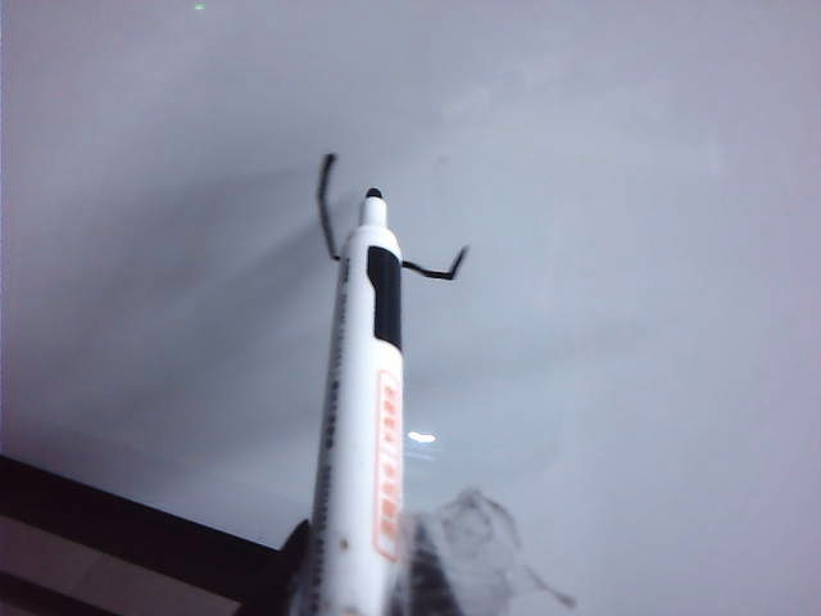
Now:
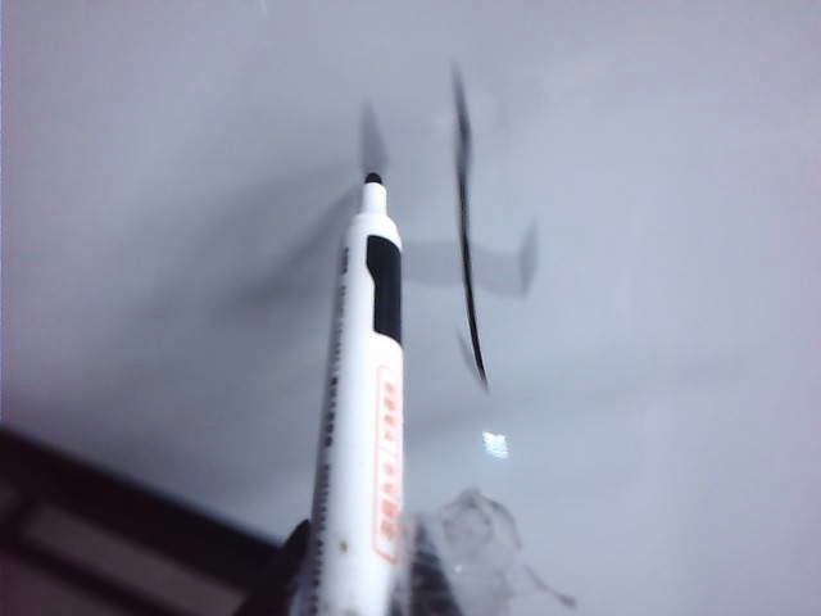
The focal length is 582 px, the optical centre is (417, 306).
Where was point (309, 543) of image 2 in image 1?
on the gripper
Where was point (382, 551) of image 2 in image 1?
moved
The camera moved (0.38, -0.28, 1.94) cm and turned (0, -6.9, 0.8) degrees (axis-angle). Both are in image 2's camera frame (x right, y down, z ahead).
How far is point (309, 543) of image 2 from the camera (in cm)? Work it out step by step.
Same point in image 1: it moves with the camera, so can't triangulate
Estimated depth ~ 8.9 cm
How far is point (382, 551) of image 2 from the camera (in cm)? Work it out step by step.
Same point in image 1: it moved, so can't triangulate
Estimated depth ~ 8.8 cm
